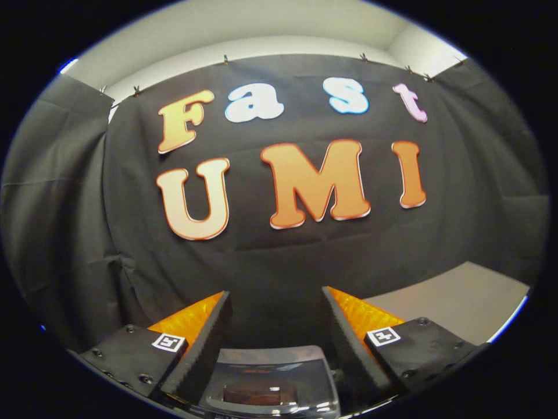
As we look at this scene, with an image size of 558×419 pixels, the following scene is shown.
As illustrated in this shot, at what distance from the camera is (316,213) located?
59.7cm

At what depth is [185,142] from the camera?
63.4 centimetres

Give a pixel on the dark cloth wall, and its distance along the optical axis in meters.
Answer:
(269,256), 0.590 meters

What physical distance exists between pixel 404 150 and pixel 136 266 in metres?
1.207

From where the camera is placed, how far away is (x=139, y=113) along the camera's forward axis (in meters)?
0.657

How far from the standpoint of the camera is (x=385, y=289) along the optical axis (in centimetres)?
56.7

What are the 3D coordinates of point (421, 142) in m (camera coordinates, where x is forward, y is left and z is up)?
(0.618, -0.633, 0.349)

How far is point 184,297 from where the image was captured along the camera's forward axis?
23.04 inches

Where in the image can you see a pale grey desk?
(455, 297)

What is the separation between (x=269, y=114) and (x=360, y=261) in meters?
0.687

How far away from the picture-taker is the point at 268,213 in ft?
1.971

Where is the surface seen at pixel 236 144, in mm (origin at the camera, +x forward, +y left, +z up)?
(626, 147, 266)

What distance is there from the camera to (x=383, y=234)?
1.925 ft

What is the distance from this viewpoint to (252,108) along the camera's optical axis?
0.645 m

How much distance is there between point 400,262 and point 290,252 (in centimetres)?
41.5

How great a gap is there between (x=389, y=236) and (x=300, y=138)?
0.499m
